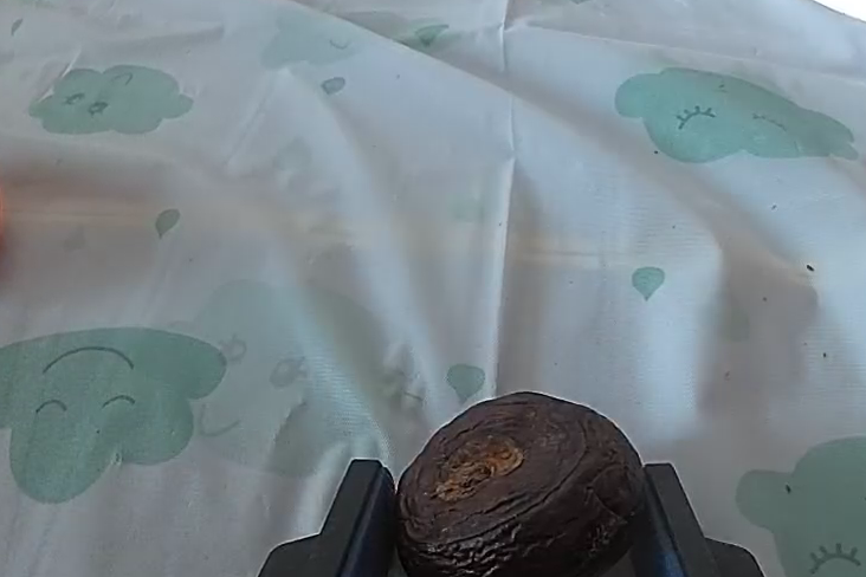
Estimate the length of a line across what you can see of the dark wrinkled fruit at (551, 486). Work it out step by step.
Real size ≈ 3.8 cm
Endpoints: (398, 552), (634, 451)
Size in pixels = √((634 − 398)² + (552 − 451)²) = 257 px
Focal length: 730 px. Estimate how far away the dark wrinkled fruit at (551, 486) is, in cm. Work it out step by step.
Distance = focal length × real size ÷ size in pixels = 730 × 3.8 ÷ 257 = 10.8 cm
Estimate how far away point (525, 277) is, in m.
0.16
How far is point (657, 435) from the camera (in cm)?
13.5
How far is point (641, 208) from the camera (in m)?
0.17
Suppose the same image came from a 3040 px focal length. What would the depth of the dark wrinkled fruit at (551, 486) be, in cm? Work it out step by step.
Distance = focal length × real size ÷ size in pixels = 3040 × 3.8 ÷ 257 = 44.9 cm
